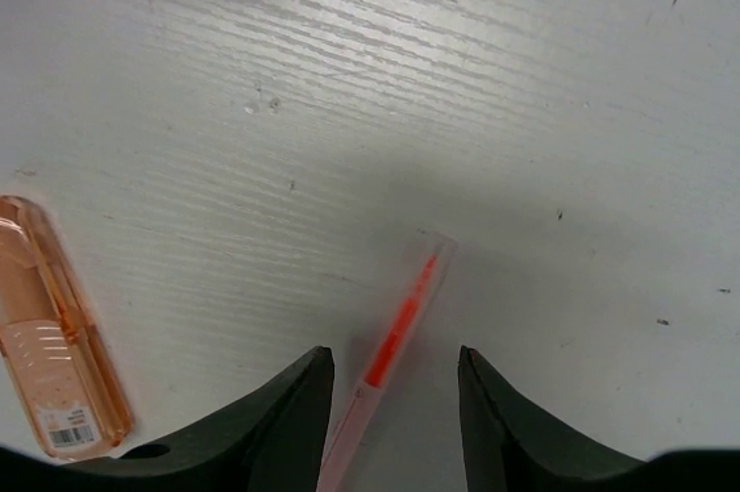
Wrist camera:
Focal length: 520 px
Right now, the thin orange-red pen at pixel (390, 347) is 0.02 meters from the gripper tips.
